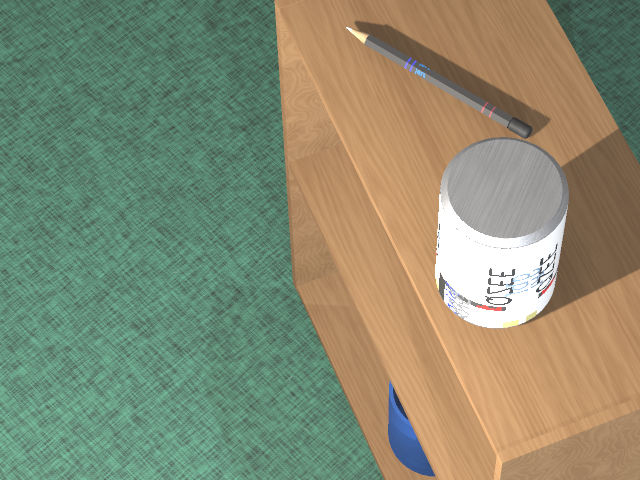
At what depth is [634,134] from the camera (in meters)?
1.857

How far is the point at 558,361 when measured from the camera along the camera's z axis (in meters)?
1.307

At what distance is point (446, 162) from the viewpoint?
1376 millimetres

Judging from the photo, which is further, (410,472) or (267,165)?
(267,165)

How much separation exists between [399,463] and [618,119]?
37.7 cm

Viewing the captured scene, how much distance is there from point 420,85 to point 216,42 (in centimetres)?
53.6

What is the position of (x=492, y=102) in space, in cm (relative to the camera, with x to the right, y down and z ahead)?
(11.2, -8.9, 139.7)

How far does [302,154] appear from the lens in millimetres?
1608

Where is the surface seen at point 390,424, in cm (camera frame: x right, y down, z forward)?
(5.5, 14.4, 167.9)

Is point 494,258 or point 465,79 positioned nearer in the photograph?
point 494,258

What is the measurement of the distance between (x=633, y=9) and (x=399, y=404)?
17.61 inches

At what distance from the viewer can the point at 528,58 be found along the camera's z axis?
1413 millimetres

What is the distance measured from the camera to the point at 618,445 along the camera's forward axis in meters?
1.329

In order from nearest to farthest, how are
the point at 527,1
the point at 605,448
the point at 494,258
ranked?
the point at 494,258
the point at 605,448
the point at 527,1

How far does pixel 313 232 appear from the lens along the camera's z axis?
1717 millimetres

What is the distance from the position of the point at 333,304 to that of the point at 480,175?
21.47 inches

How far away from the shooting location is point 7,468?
171.8 cm

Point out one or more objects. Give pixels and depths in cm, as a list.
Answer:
- can (500, 231): 122.5 cm
